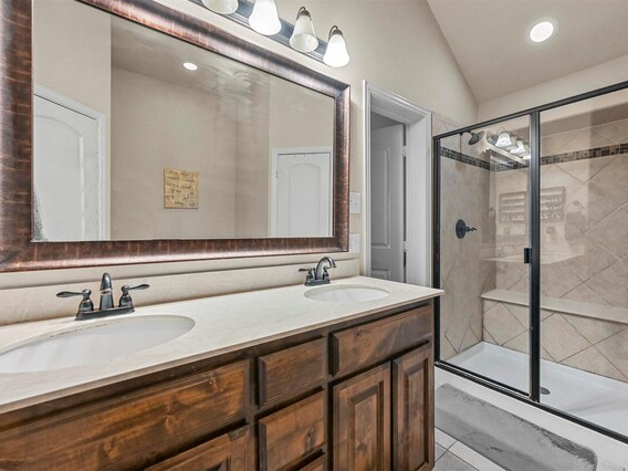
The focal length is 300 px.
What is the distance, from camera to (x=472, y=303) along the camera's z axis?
258 cm

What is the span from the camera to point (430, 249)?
2258 mm

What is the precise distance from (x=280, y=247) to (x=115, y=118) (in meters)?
0.81

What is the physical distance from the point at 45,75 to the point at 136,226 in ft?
1.70

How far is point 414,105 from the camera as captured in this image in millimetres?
2105

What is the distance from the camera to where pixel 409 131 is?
229cm

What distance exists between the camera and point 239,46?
52.5 inches

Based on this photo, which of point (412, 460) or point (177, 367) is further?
point (412, 460)

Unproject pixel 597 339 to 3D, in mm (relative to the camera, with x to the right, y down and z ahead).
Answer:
(2074, 763, 2155)

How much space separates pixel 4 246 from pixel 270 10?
4.12 feet

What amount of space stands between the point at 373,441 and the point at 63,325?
1.05m

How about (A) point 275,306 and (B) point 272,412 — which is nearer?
(B) point 272,412

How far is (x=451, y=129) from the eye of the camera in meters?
2.45

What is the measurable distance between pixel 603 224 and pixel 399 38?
202 centimetres

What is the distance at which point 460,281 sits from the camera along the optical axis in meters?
2.46

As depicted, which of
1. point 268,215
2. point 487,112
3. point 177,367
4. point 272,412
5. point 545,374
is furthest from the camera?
point 487,112

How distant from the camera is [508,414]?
1.83 metres

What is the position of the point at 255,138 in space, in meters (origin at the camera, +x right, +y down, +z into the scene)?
(-0.27, -0.45, 1.42)

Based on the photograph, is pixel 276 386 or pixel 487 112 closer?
pixel 276 386

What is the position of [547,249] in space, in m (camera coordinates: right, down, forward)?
(1.80, 0.11, 2.28)

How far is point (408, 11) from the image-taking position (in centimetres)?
206

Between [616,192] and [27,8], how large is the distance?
3.31 meters

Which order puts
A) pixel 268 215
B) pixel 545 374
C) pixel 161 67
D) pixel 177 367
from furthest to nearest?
1. pixel 545 374
2. pixel 268 215
3. pixel 161 67
4. pixel 177 367
